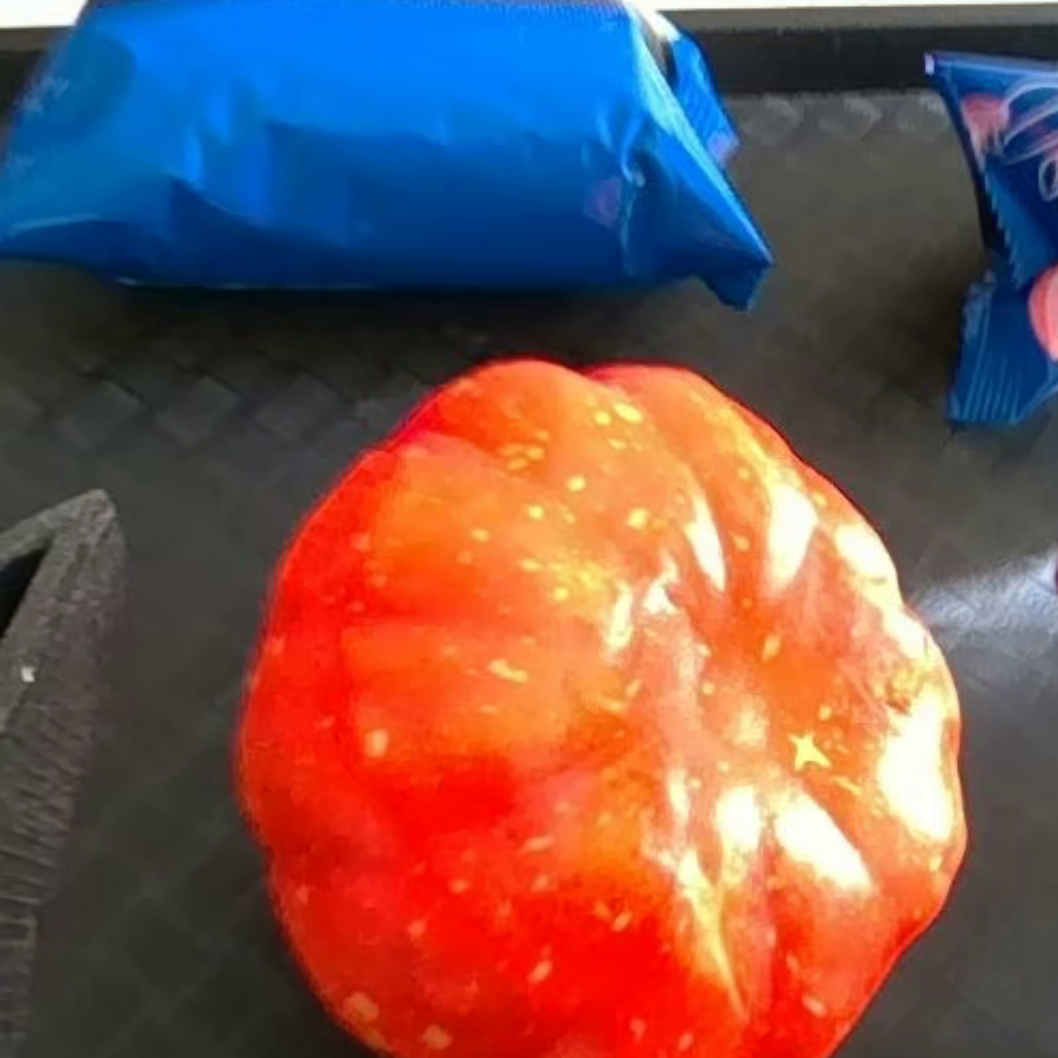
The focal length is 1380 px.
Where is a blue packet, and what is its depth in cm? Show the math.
Pixel: (351, 127)
Edges: (13, 119), (733, 141)
Size in the image = √((733 − 13)² + (141 − 119)²) = 720 px
True size ≈ 10.9 cm
Depth = focal length × true size ÷ size in the image = 1380 × 10.9 ÷ 720 = 20.9 cm
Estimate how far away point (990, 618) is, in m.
0.20
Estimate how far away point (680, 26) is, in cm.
24.7
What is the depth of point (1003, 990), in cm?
17.5
